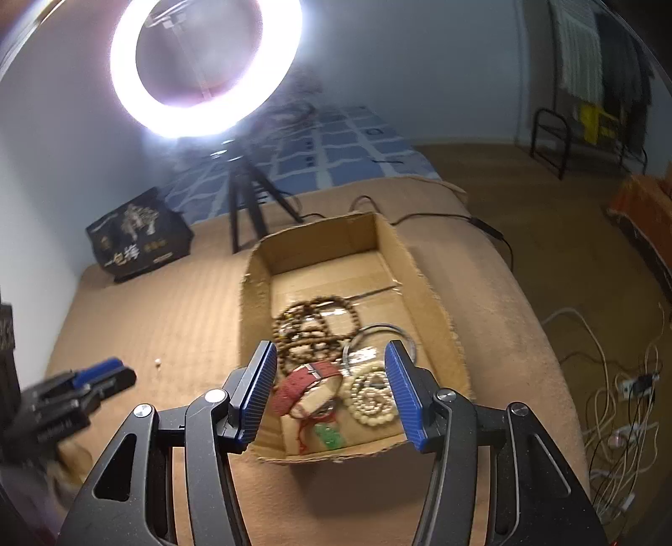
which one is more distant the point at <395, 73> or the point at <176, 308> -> point at <395, 73>
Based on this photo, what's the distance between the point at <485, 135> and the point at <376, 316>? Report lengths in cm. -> 179.9
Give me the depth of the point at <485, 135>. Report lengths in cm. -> 134.6
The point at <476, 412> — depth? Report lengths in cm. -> 6.7
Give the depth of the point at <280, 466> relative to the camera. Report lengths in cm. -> 19.1
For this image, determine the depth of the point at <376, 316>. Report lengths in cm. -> 28.1
